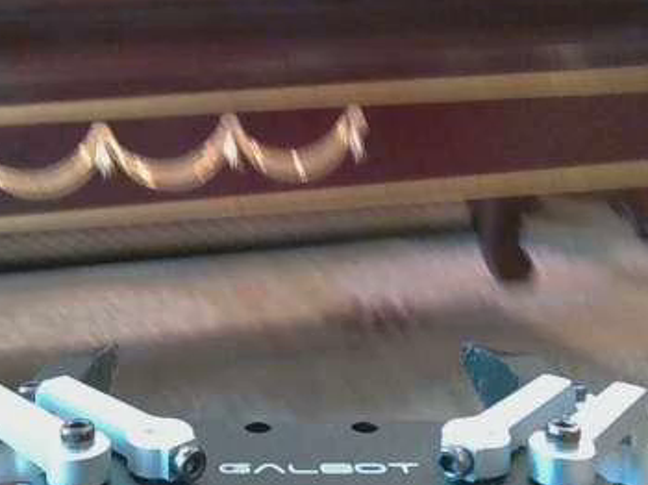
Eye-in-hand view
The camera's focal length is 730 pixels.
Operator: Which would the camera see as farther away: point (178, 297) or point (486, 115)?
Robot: point (178, 297)
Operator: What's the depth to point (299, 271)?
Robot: approx. 1.71 m
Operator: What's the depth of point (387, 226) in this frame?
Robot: approx. 1.98 m
